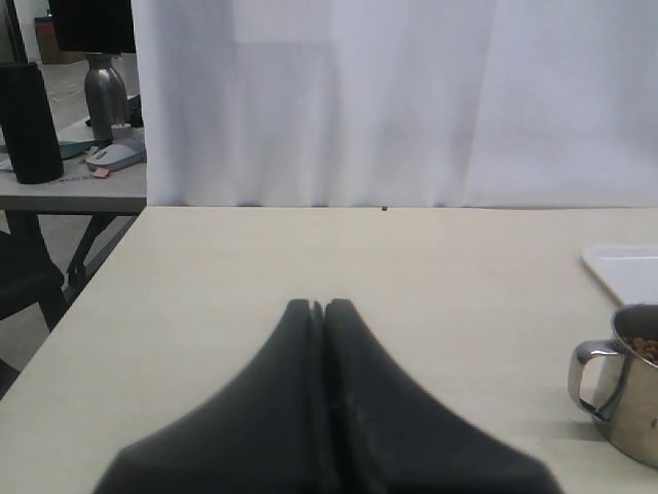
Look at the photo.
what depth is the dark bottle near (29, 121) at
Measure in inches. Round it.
32 in.
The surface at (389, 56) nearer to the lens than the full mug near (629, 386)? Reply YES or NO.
NO.
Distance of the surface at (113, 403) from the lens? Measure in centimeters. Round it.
38 cm.
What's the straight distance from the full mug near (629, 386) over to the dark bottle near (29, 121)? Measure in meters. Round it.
0.86 m.
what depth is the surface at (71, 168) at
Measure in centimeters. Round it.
90 cm.
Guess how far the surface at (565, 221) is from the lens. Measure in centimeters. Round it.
65 cm.
